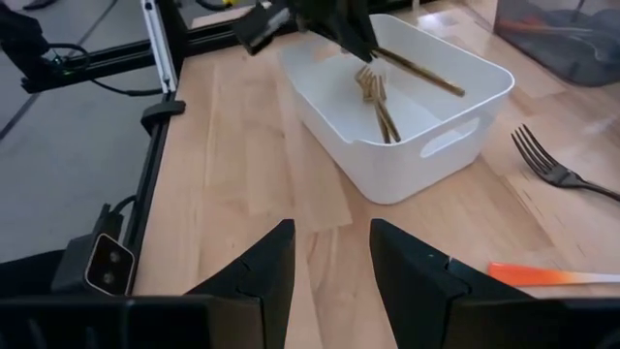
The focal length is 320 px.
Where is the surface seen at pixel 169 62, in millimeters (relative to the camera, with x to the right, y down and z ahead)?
(-211, -174, 478)

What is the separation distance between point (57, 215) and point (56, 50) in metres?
1.247

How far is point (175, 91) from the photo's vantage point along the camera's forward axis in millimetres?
476

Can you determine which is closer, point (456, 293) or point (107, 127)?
point (456, 293)

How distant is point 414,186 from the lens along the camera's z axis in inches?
10.46

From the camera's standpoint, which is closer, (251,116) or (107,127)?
(251,116)

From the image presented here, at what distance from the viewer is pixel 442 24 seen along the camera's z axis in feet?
1.596

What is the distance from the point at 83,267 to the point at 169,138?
0.698ft

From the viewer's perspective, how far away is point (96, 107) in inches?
83.33

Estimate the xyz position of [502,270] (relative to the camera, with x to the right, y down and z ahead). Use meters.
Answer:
(0.140, 0.067, 0.223)

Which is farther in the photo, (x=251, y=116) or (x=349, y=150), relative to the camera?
(x=251, y=116)

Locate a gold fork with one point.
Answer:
(381, 105)

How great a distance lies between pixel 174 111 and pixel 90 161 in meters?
1.637

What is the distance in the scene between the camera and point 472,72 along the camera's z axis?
0.281m

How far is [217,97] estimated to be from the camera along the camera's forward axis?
44.4 cm

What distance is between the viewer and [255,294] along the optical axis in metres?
0.058

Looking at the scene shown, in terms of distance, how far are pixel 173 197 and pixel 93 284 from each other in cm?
12.1

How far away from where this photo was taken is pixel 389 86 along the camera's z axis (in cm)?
39.3
